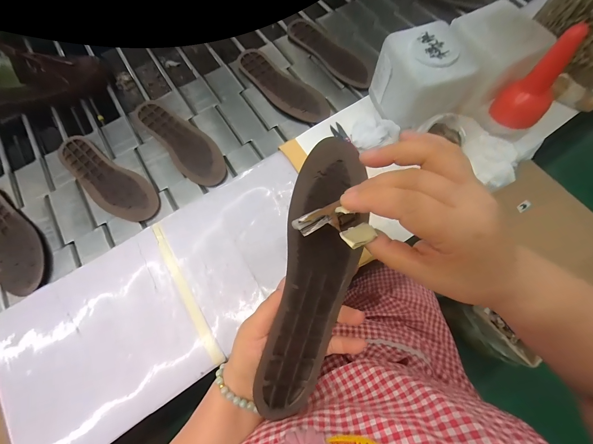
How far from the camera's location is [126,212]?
48.4 cm

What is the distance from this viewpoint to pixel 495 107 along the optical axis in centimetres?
42.3

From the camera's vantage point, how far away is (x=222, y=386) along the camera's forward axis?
246mm

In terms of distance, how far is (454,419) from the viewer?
0.199 meters

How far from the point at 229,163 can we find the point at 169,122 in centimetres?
17.0

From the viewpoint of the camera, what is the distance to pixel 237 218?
424 millimetres

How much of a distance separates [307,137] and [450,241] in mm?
363

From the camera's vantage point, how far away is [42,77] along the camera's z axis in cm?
54.8

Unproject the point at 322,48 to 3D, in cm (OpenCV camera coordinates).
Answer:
(6.1, -40.4, 59.5)

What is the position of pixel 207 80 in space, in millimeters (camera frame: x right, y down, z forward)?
(-206, -328, 595)

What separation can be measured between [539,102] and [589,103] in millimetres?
144

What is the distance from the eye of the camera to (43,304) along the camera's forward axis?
0.388 metres

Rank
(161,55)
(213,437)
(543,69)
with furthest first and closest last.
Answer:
(161,55) → (543,69) → (213,437)

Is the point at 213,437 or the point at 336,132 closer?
the point at 213,437

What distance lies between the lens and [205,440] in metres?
0.247

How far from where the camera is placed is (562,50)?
32.7 centimetres

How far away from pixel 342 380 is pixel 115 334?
13.04 inches

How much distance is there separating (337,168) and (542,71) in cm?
35.1

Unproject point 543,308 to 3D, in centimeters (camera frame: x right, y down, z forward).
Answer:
(19.8, 7.0, 20.5)

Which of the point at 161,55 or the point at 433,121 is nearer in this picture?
the point at 433,121

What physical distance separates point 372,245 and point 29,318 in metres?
0.504

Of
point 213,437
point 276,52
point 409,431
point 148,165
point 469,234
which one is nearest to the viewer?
point 469,234

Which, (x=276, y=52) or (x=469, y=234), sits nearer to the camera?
(x=469, y=234)
